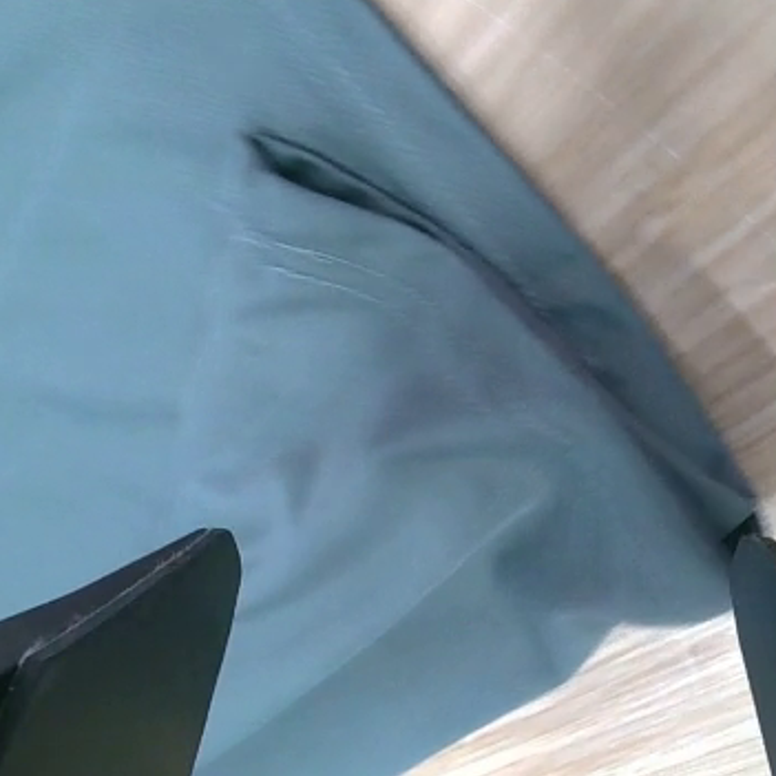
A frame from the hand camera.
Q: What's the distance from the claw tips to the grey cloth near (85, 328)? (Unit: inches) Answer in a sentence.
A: I estimate 6.5 inches.
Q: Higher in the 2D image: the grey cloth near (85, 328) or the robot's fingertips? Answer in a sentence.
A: The grey cloth near (85, 328) is higher in the 2D image.
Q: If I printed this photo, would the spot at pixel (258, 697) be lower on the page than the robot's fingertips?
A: Yes.
